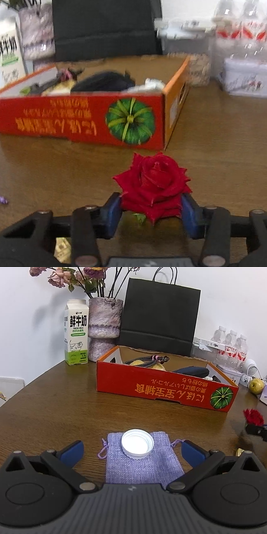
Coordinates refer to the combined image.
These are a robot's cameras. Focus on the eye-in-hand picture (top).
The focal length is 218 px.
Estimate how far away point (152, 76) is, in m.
0.431
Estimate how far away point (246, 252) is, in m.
0.132
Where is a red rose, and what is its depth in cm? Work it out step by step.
Location: (153, 184)
Edge pixels: (138, 213), (166, 155)
Size in pixels = sqrt((166 - 138)^2 + (213 - 155)^2) = 64 px
Actual size ≈ 4.3 cm
Depth = focal length * actual size / size in pixels = 218 * 4.3 / 64 = 14.6 cm
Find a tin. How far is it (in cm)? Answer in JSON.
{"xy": [248, 80], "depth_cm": 38.4}
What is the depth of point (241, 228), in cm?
8.6
